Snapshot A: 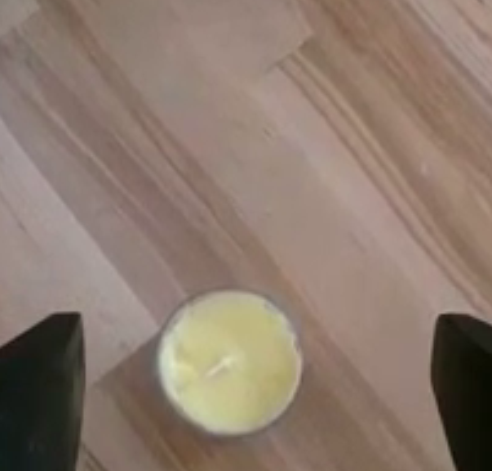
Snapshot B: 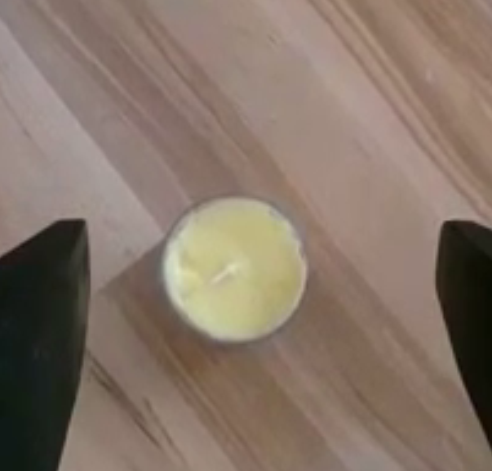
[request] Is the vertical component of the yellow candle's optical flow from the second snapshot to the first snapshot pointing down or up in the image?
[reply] down
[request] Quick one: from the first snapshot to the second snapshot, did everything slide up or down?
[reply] up
